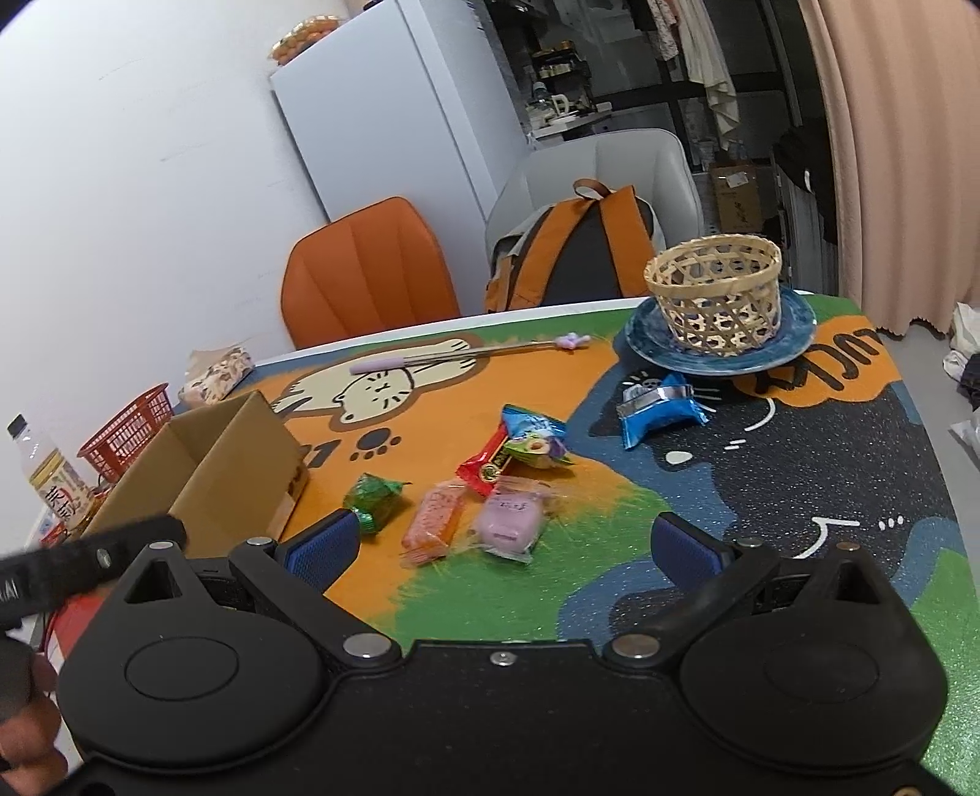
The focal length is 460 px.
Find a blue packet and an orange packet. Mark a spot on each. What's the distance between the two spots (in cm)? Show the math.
Blue packet: at (659, 412), depth ~ 29.2 cm
Orange packet: at (435, 521), depth ~ 28.1 cm
Offset across the image ~ 16.2 cm
Depth offset = 29.2 - 28.1 = 1.1 cm
Distance = sqrt(offset across the image**2 + depth offset**2) = sqrt(16.2**2 + 1.1**2) = 16.2 cm
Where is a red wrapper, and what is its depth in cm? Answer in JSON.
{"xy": [484, 466], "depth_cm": 30.8}
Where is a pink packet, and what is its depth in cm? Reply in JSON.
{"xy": [512, 518], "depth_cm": 25.7}
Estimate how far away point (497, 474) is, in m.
0.308
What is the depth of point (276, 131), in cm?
106.0
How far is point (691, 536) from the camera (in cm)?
10.2
